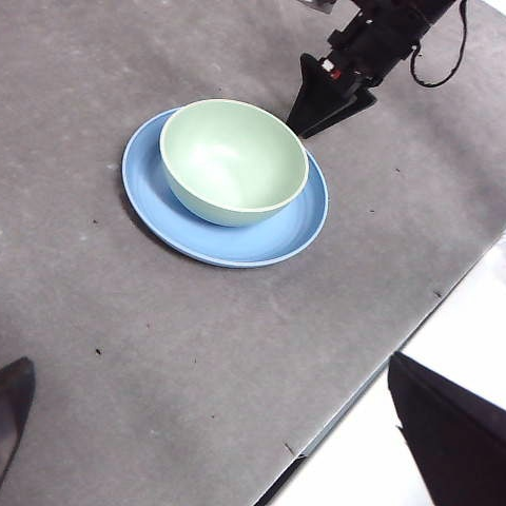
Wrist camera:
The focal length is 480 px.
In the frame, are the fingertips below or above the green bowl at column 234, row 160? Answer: The fingertips appear below the green bowl at column 234, row 160 in the frame.
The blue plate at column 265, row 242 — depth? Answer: Approximately 0.441m.
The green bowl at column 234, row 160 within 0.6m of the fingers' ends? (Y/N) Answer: Y
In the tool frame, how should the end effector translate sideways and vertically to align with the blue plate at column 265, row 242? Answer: Move the gripper 0.047m right and 0.074m down.
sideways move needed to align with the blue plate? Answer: Should be 0.047m right.
